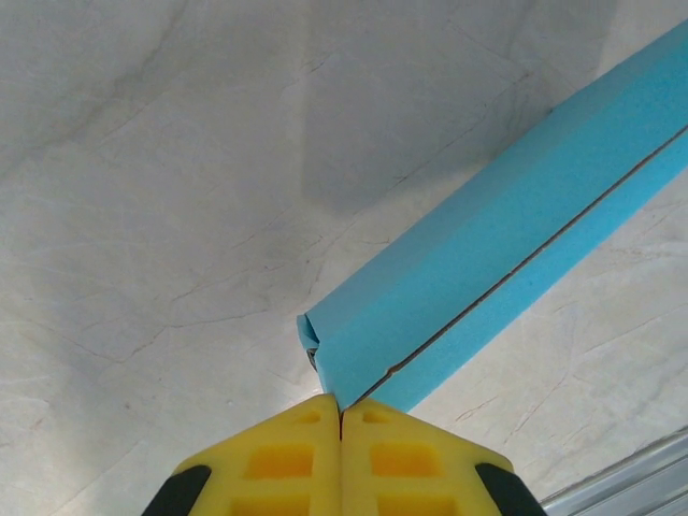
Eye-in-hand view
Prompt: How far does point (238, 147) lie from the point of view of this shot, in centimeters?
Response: Depth: 23.7 cm.

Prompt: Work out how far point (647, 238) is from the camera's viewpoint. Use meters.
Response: Point (647, 238) sits about 0.280 m away.

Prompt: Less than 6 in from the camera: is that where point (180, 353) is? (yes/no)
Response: No.

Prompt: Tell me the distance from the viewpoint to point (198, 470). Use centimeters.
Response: Around 6.3 cm.

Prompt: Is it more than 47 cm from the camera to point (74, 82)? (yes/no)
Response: No.

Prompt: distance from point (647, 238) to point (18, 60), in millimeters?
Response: That's roughly 388 mm.

